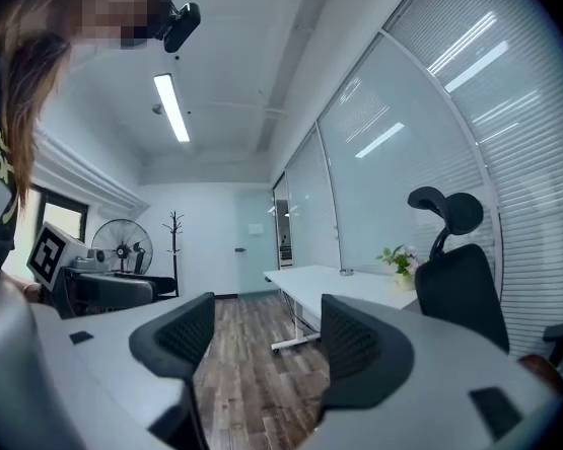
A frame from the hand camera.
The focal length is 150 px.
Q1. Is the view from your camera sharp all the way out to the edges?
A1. No, the nearest things around the edges look blurry and stretched by the wide-angle lens.

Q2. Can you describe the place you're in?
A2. I'm in a bright, office-like room with white walls, a wood-look floor and large glass partitions along the right side. There is a long white table with a small plant on it and a black chair with a headrest nearby. Further back I can see a coat stand and a large fan.

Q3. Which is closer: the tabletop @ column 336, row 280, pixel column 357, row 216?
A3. tabletop @ column 336, row 280

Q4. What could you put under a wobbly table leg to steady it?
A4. A folded piece of cardboard

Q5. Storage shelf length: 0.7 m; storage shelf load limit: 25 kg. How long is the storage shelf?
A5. The storage shelf is 0.7 m long.

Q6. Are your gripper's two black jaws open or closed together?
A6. Open

